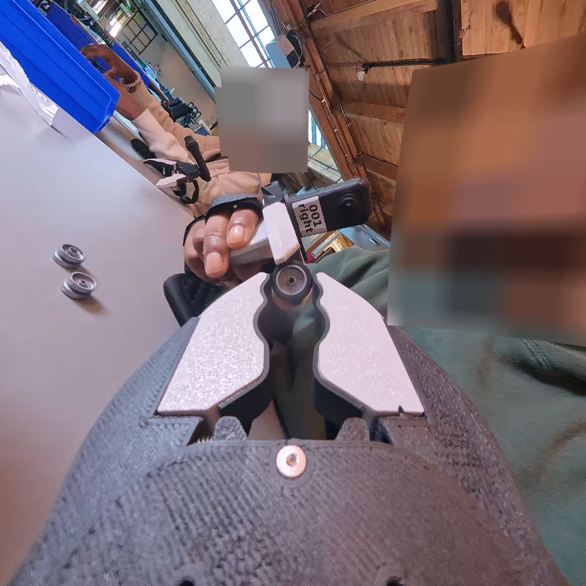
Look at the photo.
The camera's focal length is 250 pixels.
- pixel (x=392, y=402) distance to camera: 6.5 centimeters
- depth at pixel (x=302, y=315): 40.1 centimeters
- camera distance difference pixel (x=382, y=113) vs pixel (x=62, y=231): 344.7 centimeters
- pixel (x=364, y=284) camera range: 37.0 centimeters
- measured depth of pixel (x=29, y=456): 10.8 centimeters
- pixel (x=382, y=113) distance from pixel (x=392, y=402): 468.4 centimeters
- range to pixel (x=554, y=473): 18.1 centimeters
